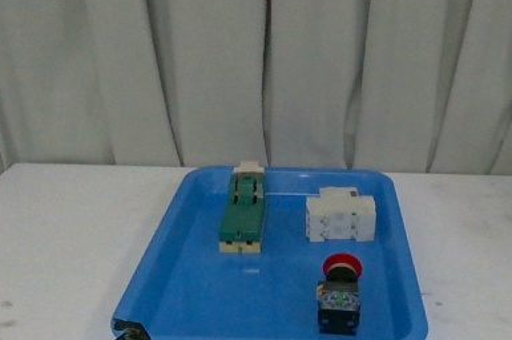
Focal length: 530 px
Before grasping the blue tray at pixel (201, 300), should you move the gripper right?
No

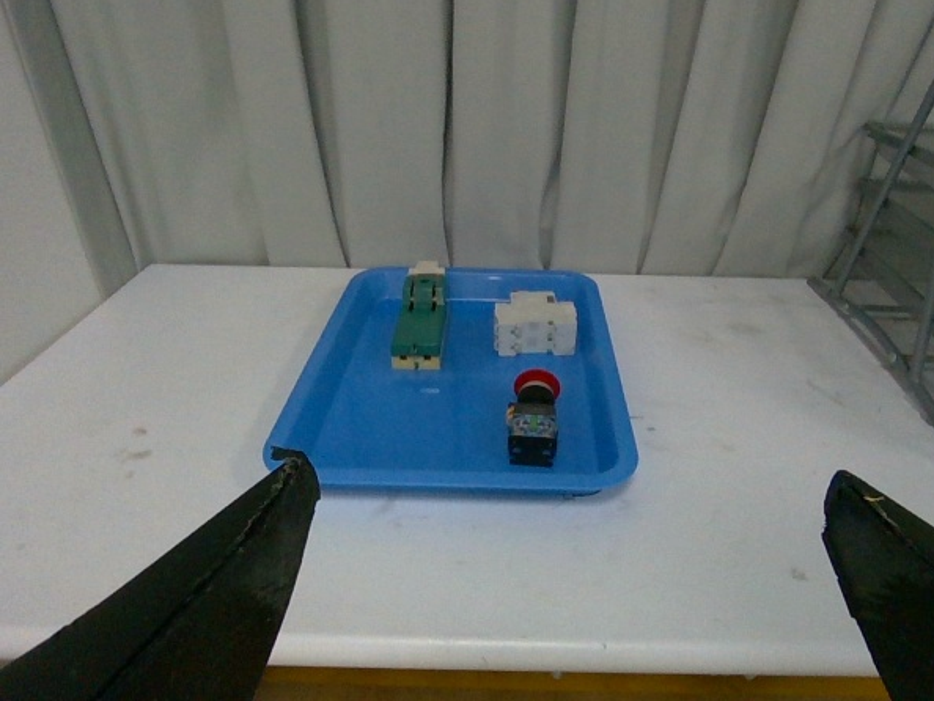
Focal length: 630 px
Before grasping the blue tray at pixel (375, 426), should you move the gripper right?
No

